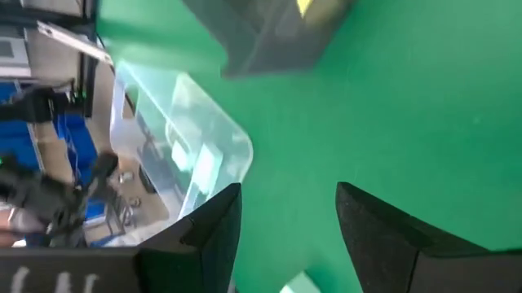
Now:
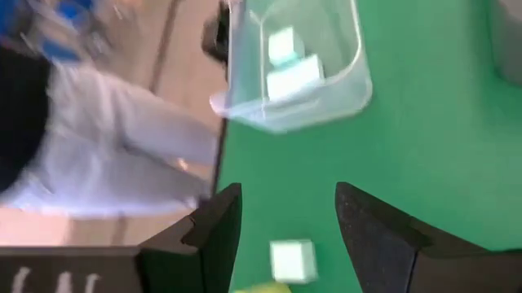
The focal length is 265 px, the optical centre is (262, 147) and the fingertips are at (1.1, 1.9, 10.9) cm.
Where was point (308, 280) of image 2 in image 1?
out of view
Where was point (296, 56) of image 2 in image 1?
[195, 155]
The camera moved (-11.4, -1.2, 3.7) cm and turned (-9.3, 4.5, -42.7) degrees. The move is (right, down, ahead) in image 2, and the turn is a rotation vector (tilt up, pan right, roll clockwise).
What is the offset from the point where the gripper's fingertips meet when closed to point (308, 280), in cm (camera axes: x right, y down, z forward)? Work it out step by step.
Same point in image 1: out of view, so can't triangulate
Estimated depth ~ 22.5 cm
Right of the camera = (x - centre x) * depth / focal length = (308 - 262) * 22.5 / 265 = 3.9 cm
Down from the camera = (y - centre y) * depth / focal length = (280 - 147) * 22.5 / 265 = 11.3 cm
From the fingertips = (right, down, depth) - fingertips = (3.9, 11.3, 22.5) - (1.1, 1.9, 10.9) = (2.8, 9.4, 11.6) cm
If I closed now, would that point be between the fingertips? no
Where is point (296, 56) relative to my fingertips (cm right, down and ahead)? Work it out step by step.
Same point in image 1: (195, 155)
Lens distortion: small
Corrected for the turn = (195, 155) rotated by (9.3, -4.5, 42.7) degrees = (201, 58)
Shift in x = 201 - 296 = -95 px
Pixels from centre = 201 - 262 = -61 px
Depth = (focal length * move right - pixels from centre * move ahead) / shift = (265 * (-11.4) - (-61) * 3.7) / (-95) = (-3021 - (-225.7)) / (-95) = -2795.3 / (-95) = 29.4 cm
Right of the camera = (x - centre x) * depth / focal length = (296 - 262) * 29.4 / 265 = 3.8 cm
Down from the camera = (y - centre y) * depth / focal length = (56 - 147) * 29.4 / 265 = -10.1 cm
From the fingertips = (right, down, depth) - fingertips = (3.8, -10.1, 29.4) - (1.1, 1.9, 10.9) = (2.7, -12.0, 18.5) cm
If I closed now, would that point be between the fingertips? no
